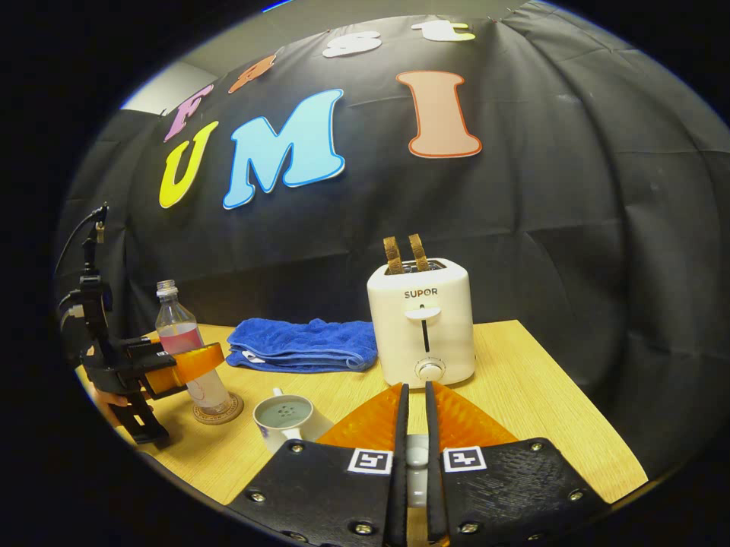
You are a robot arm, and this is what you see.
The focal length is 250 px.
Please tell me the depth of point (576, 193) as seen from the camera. 31 cm
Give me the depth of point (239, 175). 53 cm
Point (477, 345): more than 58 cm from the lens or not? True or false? false
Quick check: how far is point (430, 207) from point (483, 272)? 19 cm
